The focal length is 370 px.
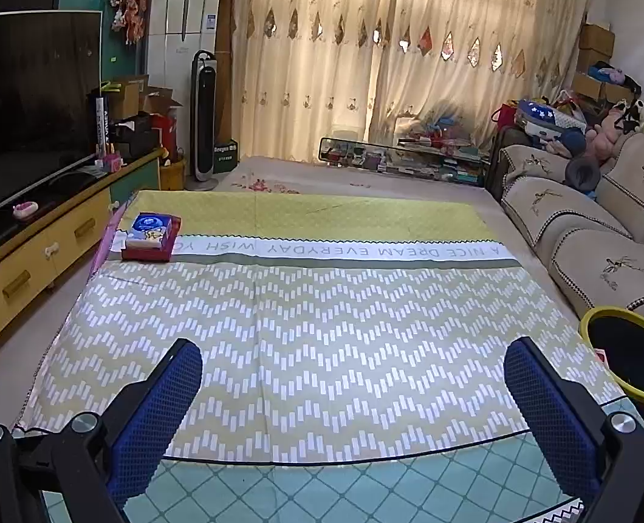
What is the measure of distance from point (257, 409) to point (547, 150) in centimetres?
248.9

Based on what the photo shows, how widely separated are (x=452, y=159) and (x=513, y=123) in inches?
22.15

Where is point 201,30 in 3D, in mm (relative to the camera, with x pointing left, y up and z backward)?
(890, 1622, -2195)

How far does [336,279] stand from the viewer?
1.555 ft

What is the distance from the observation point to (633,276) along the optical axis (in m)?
1.003

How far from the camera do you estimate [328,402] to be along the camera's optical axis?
12.30 inches

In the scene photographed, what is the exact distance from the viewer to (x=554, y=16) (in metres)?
2.085

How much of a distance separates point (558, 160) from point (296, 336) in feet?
7.640

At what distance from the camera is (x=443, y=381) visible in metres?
0.338

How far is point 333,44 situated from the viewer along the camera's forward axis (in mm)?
2583

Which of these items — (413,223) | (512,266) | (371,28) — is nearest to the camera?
(512,266)

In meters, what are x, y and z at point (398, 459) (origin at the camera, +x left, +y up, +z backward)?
(-0.058, -0.159, -0.265)

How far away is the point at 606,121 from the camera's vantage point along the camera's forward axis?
6.211 ft

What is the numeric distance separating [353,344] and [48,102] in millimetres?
1909

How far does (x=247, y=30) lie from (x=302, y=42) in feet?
1.510

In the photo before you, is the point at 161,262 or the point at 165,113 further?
the point at 165,113

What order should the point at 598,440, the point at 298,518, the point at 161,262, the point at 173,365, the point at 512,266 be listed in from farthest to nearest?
1. the point at 512,266
2. the point at 161,262
3. the point at 298,518
4. the point at 173,365
5. the point at 598,440

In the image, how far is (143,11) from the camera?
1.892 metres

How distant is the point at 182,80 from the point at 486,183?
7.677 feet

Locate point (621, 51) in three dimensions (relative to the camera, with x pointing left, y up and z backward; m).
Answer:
(-2.314, 1.614, -1.854)

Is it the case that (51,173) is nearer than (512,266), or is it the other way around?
(512,266)

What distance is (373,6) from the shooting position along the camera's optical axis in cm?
238.6

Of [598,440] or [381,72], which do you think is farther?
[381,72]
